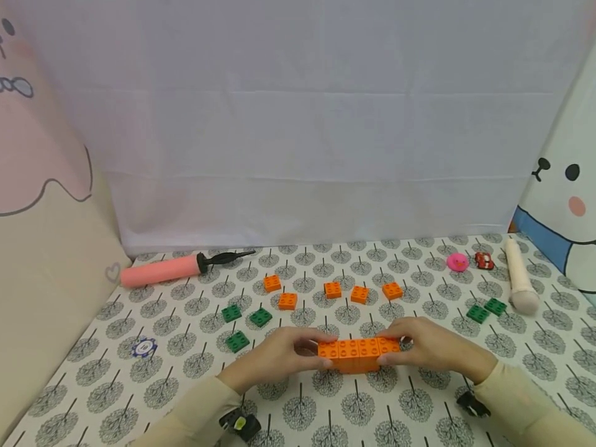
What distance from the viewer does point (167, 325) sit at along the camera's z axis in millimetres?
613

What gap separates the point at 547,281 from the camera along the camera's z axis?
57.6cm

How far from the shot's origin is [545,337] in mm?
481

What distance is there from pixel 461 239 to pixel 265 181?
51.6 centimetres

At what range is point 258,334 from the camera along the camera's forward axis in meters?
0.572

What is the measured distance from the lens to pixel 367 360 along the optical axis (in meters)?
0.477

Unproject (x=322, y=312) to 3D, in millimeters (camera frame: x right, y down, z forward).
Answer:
(50, 197, 590)

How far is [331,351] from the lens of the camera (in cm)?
45.3

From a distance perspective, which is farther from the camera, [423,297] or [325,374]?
[423,297]

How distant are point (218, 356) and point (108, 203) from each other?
0.471 meters

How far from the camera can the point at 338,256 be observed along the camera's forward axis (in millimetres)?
720

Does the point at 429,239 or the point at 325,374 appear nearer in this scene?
the point at 325,374

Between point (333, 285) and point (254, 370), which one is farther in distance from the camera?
point (333, 285)

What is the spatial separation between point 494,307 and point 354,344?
12.15 inches

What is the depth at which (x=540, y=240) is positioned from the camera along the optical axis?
25.51 inches

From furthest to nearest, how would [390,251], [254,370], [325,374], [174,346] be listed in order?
[390,251]
[174,346]
[325,374]
[254,370]

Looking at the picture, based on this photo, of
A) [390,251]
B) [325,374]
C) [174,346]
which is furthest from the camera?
[390,251]

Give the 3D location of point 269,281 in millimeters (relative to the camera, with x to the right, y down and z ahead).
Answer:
(-60, 141, 659)

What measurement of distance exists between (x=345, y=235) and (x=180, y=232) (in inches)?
15.91

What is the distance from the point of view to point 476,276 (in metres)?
0.611

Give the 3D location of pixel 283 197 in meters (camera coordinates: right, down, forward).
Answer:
(-0.031, -0.066, 0.695)

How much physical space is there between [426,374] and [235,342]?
0.334 m

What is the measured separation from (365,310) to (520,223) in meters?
0.503
